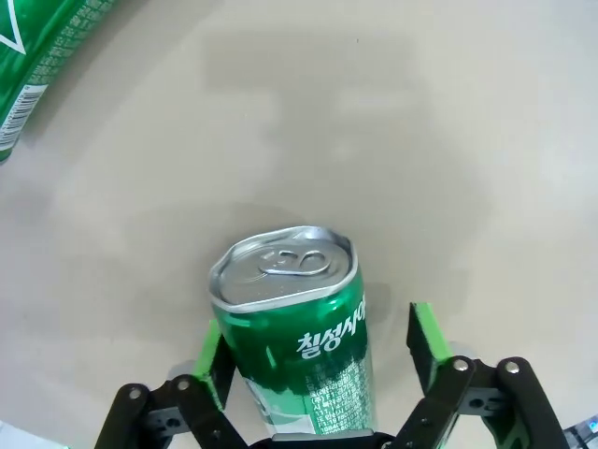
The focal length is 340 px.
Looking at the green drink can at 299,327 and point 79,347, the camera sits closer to the green drink can at 299,327.
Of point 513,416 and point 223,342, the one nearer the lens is point 513,416.
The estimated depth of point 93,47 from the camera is 98 mm.
